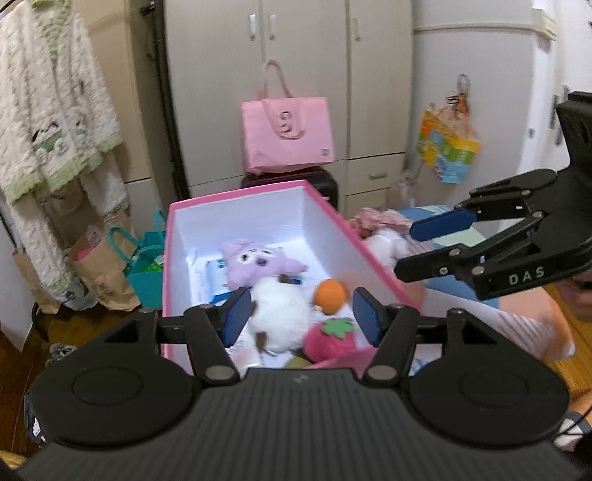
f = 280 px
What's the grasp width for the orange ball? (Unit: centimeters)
3.9 centimetres
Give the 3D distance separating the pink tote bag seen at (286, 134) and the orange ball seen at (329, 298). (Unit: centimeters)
75.9 centimetres
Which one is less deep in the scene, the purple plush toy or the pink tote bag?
the purple plush toy
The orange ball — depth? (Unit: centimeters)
32.5 centimetres
